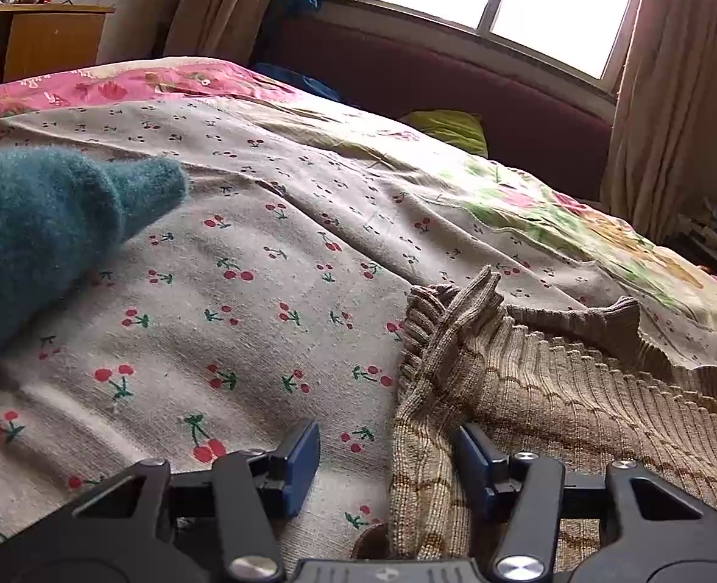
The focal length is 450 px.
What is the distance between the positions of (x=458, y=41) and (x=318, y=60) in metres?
0.652

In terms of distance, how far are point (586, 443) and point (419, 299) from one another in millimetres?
109

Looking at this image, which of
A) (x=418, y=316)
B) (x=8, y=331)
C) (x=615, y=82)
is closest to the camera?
(x=8, y=331)

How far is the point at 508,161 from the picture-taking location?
1.835m

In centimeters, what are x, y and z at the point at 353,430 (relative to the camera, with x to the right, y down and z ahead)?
(-0.2, 4.9, 15.6)

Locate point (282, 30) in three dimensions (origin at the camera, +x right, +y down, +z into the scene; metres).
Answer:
(-0.374, -1.242, 1.880)

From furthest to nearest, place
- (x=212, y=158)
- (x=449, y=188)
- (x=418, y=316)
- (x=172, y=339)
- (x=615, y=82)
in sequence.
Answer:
1. (x=615, y=82)
2. (x=449, y=188)
3. (x=212, y=158)
4. (x=418, y=316)
5. (x=172, y=339)

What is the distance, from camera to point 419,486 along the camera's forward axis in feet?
0.408

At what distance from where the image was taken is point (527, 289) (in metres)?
0.315

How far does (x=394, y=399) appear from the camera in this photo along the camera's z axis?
0.183 meters

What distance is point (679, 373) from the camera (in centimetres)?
25.4

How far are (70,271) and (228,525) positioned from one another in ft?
0.372

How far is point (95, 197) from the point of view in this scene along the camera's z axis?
0.144m

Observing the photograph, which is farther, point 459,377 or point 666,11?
point 666,11

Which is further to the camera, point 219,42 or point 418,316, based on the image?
point 219,42

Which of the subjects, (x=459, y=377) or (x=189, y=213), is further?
(x=189, y=213)

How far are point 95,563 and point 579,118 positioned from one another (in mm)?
2108

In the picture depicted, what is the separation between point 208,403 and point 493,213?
0.373 meters

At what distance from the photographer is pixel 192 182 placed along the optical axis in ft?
0.842

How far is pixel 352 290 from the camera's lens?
0.782 feet

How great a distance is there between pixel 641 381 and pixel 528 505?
8.15 inches

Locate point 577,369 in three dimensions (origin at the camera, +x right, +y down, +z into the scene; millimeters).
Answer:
(120, 41, 226)

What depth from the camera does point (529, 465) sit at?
94mm
